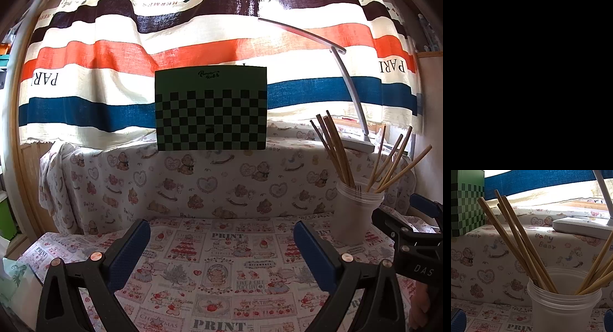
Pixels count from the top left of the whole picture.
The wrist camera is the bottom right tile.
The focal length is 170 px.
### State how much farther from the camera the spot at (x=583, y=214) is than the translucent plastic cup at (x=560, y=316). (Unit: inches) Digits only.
8.0

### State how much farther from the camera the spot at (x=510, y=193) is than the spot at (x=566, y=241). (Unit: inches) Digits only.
4.1

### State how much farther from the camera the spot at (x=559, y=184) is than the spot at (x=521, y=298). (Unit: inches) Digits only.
1.9

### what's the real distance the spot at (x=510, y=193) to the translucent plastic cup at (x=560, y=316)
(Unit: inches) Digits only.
12.1

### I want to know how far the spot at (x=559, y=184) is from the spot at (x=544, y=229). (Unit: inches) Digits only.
4.8

